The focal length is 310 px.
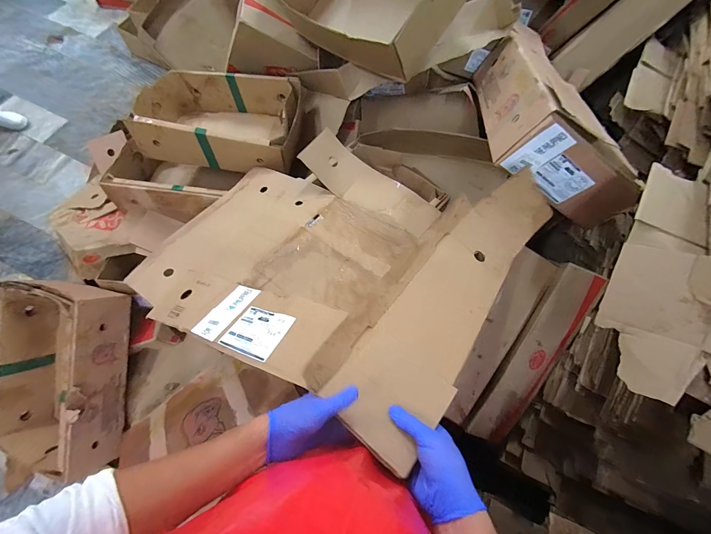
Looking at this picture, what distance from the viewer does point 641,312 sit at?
63.8 cm

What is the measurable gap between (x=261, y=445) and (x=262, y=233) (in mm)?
607

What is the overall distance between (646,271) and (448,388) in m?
0.506

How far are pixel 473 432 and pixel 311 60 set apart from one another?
1453mm

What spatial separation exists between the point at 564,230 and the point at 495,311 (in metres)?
0.417

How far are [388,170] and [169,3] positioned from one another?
1495 millimetres

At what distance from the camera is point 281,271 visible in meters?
0.812

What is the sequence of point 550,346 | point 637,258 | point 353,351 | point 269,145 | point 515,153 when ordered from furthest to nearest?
point 269,145
point 550,346
point 515,153
point 637,258
point 353,351

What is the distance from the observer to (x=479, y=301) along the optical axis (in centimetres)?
65.5

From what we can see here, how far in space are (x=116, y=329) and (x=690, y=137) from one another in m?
1.860

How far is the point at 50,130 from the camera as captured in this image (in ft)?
5.708

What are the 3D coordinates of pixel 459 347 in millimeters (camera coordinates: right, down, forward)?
(189, 146, 568)

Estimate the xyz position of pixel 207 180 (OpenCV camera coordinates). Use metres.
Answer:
(-0.627, -0.365, 1.327)

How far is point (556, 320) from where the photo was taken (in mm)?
897

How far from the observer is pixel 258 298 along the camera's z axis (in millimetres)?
698

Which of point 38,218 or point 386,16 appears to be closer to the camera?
point 386,16

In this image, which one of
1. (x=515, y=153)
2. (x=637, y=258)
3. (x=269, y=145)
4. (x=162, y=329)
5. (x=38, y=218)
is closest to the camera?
(x=637, y=258)

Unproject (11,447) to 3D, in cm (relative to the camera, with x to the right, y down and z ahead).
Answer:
(-113.6, 59.6, 103.8)

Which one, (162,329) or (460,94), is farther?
(162,329)

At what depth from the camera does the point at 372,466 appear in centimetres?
40.3

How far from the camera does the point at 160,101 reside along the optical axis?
1209 mm

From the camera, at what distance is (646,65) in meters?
1.027

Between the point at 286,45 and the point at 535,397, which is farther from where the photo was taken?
the point at 286,45
